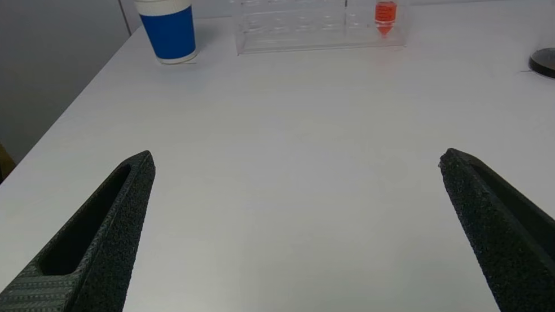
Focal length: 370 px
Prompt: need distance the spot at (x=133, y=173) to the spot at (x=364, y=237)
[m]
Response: Around 0.200 m.

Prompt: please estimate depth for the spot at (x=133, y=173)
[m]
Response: It's 0.104 m away.

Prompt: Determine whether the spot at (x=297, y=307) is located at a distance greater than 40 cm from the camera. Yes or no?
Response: no

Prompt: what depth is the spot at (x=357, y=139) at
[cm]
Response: That's 35.8 cm.

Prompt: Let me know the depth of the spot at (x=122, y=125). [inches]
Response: Somewhere near 16.2 in.

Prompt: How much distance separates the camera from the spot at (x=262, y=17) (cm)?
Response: Roughly 52.4 cm.

